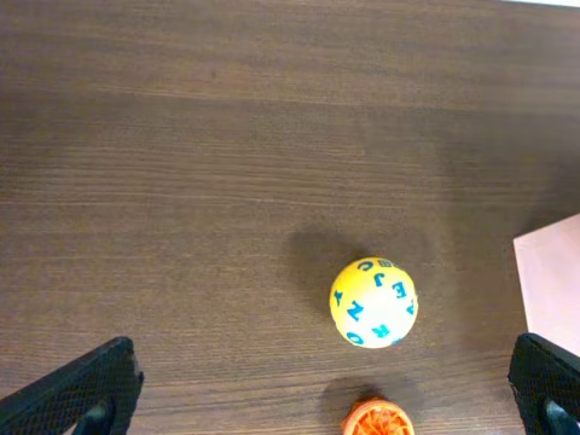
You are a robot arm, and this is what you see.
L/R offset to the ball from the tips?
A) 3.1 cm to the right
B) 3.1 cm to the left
A
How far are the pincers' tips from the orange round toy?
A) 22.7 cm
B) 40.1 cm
A
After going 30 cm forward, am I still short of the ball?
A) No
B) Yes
A
